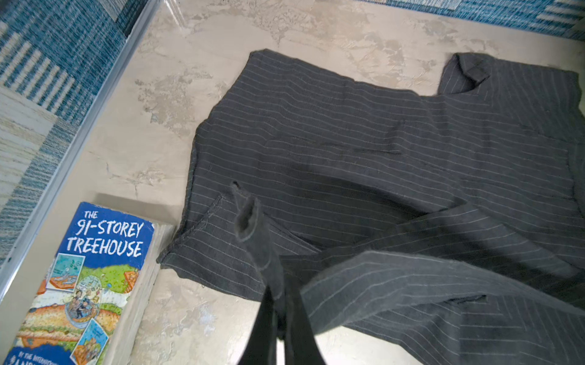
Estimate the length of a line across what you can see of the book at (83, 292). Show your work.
Physical span ~ 12.9 cm
Edge pixels: (44, 279), (142, 313)
Span in the image = sqrt((142 - 44)**2 + (313 - 279)**2) = 104 px
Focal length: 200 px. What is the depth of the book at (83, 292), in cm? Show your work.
Distance from the camera = focal length * physical span / span in the image = 200 * 12.9 / 104 = 24.8 cm
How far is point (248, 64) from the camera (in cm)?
35.9
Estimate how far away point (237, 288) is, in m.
0.257
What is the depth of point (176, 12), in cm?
40.0
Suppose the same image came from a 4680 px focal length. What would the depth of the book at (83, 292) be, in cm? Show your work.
Distance from the camera = focal length * physical span / span in the image = 4680 * 12.9 / 104 = 580.5 cm
